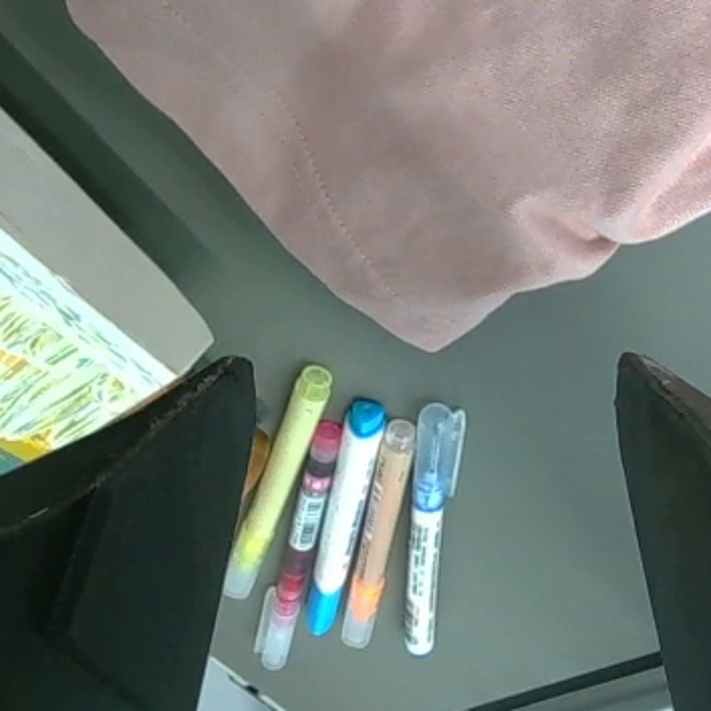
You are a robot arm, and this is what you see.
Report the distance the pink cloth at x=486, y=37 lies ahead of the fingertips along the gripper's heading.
6.6 centimetres
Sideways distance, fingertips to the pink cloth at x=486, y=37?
1.1 centimetres to the right
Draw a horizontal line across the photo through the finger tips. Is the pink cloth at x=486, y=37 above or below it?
above
